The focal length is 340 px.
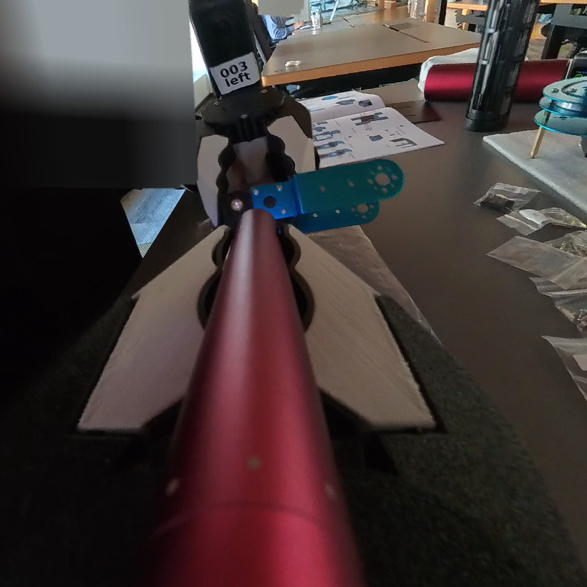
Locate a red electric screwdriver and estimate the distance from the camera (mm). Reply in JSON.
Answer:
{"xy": [250, 384], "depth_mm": 56}

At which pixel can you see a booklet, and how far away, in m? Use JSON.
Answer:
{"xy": [368, 130], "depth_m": 0.571}

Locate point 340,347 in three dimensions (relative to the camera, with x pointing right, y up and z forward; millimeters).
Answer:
(10, -12, 82)

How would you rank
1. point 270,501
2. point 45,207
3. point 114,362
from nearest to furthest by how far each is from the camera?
point 270,501
point 114,362
point 45,207

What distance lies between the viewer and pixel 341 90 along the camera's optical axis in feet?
3.842

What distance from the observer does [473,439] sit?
6.7 centimetres

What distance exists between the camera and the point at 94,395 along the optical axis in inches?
2.63

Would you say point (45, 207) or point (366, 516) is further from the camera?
point (45, 207)

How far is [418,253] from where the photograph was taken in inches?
12.58

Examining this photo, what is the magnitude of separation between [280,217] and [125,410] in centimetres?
16.1

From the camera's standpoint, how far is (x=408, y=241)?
0.335m

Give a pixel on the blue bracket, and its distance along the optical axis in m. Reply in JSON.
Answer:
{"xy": [333, 191], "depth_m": 0.201}

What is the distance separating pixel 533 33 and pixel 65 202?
4146 millimetres

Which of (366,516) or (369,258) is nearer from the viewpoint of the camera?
(366,516)

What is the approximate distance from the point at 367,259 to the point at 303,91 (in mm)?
1400

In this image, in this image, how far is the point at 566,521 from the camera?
17.3cm

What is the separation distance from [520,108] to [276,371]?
2.287 feet

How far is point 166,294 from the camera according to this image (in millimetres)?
92

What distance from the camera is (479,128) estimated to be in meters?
0.512

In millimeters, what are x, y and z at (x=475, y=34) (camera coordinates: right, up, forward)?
(615, 898, 1154)
